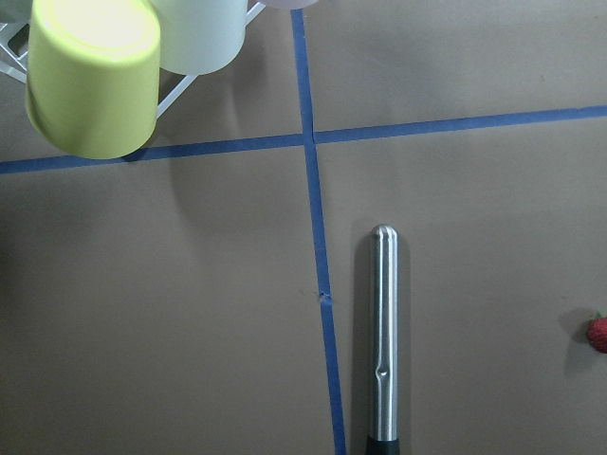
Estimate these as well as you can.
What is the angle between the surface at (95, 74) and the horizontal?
58°.
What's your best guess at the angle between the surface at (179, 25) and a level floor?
69°.
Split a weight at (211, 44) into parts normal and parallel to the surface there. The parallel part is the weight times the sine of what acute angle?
76°.
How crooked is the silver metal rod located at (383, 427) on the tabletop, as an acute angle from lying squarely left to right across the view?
90°.
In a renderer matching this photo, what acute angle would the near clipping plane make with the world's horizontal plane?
3°.
